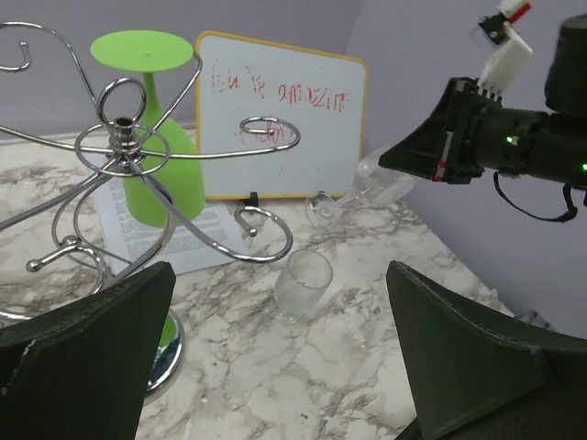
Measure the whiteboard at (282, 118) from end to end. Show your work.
Real size ≈ 27.8 cm
Edge pixels: (282, 45), (282, 197)
Size in pixels = 197 - 45 = 152 px
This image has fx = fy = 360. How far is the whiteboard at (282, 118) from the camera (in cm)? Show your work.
Depth = focal length × real size / size in pixels = 360 × 27.8 / 152 = 65.8 cm
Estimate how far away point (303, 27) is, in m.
0.81
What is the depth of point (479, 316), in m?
0.09
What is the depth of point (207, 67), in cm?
59.5
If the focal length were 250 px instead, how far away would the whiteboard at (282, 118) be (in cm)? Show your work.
Depth = focal length × real size / size in pixels = 250 × 27.8 / 152 = 45.7 cm
